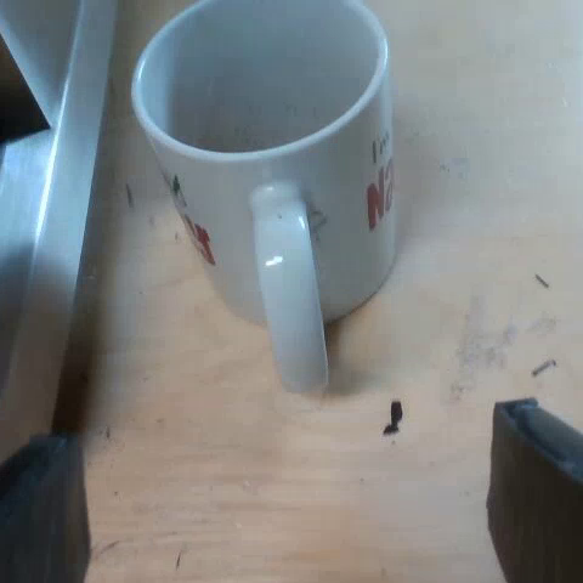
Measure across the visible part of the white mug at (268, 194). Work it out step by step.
Real span ≈ 7.6 cm
Edges: (174, 198), (391, 190)
Span in the image = sqrt((391 - 174)^2 + (198 - 190)^2) = 217 px
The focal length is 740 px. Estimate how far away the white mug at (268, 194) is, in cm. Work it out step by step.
Distance = focal length * real span / span in the image = 740 * 7.6 / 217 = 25.9 cm
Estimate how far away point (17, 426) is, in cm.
24.7
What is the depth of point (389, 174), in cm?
25.9
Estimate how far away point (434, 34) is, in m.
0.374
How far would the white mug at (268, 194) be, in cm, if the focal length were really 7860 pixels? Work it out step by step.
Distance = focal length * real span / span in the image = 7860 * 7.6 / 217 = 275.3 cm
